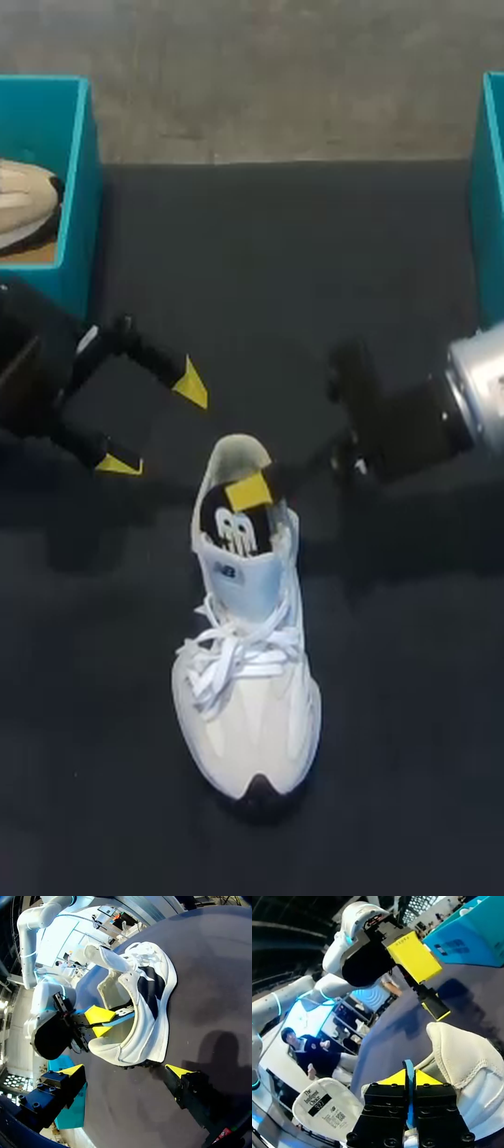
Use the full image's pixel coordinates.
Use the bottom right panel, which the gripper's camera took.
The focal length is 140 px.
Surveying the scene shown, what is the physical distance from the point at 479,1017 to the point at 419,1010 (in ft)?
0.805

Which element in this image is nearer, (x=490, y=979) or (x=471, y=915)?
(x=471, y=915)

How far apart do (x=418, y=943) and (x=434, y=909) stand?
23.993 feet

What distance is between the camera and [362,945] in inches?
6.71

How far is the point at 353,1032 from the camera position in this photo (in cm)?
399.6

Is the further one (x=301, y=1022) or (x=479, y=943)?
(x=301, y=1022)

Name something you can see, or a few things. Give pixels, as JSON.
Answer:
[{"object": "insole", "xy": [409, 1069]}]

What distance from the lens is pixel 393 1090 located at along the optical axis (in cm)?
8.1

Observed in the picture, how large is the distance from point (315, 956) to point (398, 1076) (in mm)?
7148

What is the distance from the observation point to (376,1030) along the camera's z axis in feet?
2.500

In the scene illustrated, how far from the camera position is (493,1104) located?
0.062m

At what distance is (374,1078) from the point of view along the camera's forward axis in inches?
15.85

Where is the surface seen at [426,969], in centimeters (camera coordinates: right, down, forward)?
(3.4, -3.9, 9.2)

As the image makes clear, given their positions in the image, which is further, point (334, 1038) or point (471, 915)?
point (334, 1038)

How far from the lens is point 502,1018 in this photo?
0.141m

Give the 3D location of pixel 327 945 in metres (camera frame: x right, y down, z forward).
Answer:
(-2.637, -3.574, 5.711)

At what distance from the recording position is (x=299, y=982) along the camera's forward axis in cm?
55.8

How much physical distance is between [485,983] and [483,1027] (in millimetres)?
117
